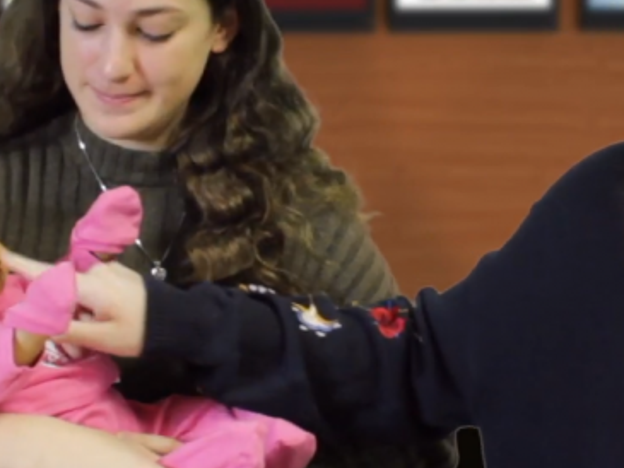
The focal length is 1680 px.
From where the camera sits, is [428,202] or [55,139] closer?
[55,139]

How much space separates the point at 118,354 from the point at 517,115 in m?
3.76

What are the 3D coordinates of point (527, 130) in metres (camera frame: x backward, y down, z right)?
(-5.24, -0.32, 0.67)

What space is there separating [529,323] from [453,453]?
30cm

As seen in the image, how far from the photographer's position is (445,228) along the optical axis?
5316 mm

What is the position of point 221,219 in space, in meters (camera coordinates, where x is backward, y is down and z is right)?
(-1.73, -0.01, -0.09)

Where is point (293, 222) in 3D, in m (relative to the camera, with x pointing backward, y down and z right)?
(-1.77, -0.01, -0.02)

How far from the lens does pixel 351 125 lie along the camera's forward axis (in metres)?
5.25

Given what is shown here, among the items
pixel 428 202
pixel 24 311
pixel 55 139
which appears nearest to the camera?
pixel 24 311

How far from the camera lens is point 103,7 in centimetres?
167

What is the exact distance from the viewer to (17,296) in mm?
1652

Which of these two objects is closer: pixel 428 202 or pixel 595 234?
pixel 595 234

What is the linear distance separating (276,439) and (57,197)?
1.21ft

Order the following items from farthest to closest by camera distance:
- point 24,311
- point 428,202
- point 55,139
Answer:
point 428,202 > point 55,139 > point 24,311

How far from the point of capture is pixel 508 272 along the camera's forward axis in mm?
1651

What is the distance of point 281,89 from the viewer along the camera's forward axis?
5.94ft

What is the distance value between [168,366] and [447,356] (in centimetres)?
29

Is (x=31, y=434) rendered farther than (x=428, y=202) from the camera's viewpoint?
No

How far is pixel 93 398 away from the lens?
1.66m

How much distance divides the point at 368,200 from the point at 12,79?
11.4 ft

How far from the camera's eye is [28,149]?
5.90ft

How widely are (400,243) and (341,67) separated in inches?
23.2

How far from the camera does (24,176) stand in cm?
179
